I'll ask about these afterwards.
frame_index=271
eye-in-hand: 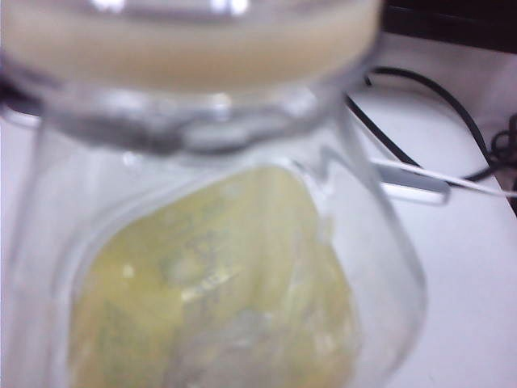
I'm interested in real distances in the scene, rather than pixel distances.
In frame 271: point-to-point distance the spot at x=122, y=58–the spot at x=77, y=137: 6.7 cm.
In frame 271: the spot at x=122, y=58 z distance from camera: 26.2 cm.
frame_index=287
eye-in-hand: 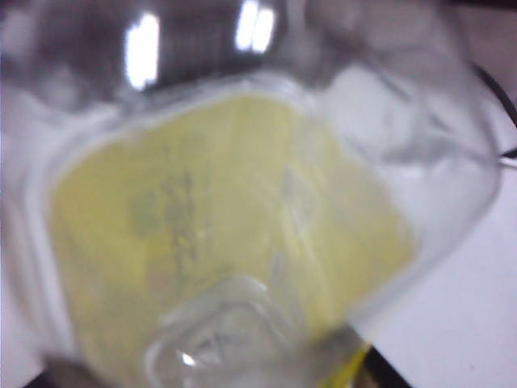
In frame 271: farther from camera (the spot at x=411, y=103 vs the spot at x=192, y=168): The spot at x=411, y=103.
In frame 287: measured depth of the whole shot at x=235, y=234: 18.8 cm.
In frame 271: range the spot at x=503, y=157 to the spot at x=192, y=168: 24.3 cm.
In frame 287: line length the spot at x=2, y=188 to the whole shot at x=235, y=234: 13.6 cm.
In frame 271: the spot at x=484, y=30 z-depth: 21.9 cm.
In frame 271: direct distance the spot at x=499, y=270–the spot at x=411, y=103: 17.7 cm.
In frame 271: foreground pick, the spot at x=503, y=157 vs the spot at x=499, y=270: The spot at x=499, y=270.
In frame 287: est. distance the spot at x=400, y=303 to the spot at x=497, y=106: 20.8 cm.
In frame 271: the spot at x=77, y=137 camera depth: 23.8 cm.
